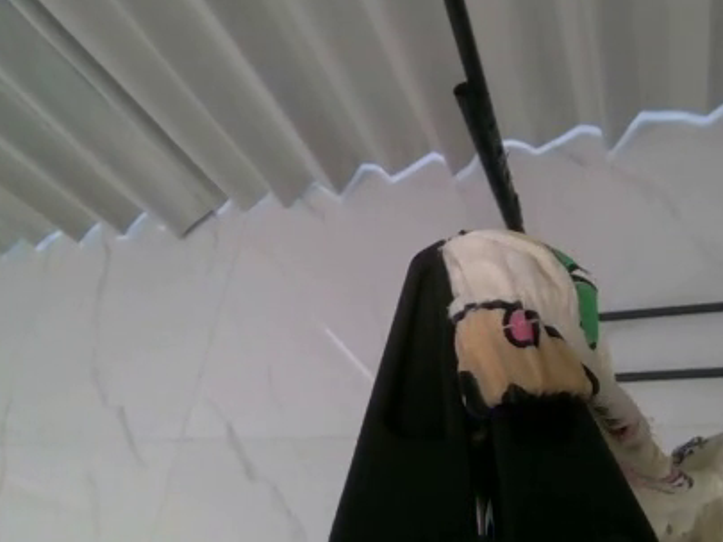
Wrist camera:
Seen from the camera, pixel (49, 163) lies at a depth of 182.2 centimeters.
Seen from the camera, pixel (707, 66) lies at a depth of 125.9 centimeters.
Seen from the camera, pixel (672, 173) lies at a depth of 134.6 centimeters.
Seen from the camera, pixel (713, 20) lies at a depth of 117.1 centimeters.
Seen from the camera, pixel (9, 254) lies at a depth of 226.9 centimeters.
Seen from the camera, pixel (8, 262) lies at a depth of 223.9 centimeters.
